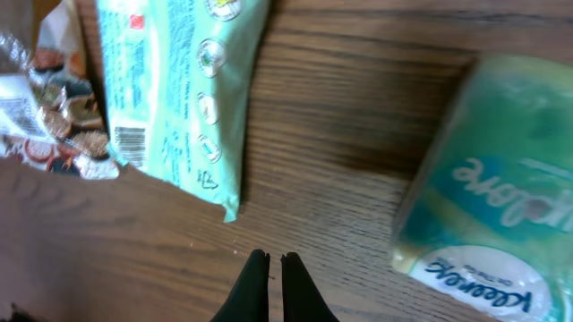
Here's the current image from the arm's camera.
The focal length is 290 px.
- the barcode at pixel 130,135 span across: 0.5 inches
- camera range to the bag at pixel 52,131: 6.2 inches
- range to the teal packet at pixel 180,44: 4.1 inches
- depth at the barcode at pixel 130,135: 5.4 inches
